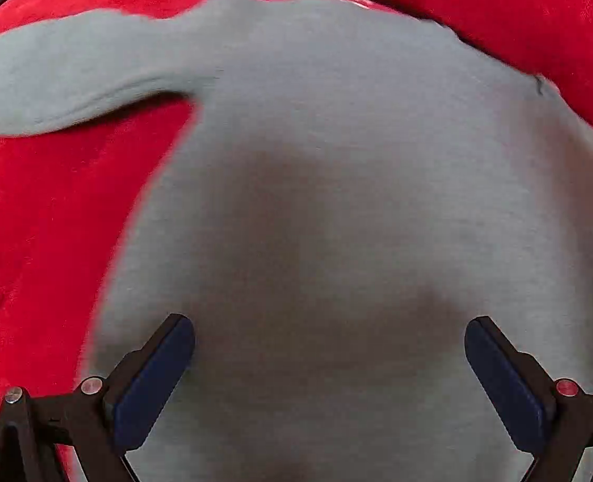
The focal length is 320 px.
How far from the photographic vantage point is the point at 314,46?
193 millimetres

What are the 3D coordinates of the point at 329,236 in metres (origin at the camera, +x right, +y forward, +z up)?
(0.015, 0.142, 0.002)

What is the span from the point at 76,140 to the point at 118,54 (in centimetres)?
6.2

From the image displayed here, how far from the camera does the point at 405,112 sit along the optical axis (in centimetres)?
17.8

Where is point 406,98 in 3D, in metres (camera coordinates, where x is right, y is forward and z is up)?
(0.069, 0.184, 0.091)

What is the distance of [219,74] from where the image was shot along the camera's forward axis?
16.1 centimetres

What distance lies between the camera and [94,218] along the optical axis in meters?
0.15

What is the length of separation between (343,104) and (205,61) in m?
0.08

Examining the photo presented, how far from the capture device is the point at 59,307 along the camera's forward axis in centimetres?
12.8

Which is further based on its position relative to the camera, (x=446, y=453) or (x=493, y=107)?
(x=493, y=107)

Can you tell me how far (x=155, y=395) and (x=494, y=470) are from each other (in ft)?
0.50

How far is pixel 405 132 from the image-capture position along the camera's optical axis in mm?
171

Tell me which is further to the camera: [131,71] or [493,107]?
[493,107]

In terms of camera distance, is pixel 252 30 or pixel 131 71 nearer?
pixel 131 71

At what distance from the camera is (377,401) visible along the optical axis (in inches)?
4.67

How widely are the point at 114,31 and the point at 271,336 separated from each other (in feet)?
0.79

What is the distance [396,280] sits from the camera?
13.8cm

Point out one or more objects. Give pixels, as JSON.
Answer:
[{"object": "red cloth", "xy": [10, 259]}]
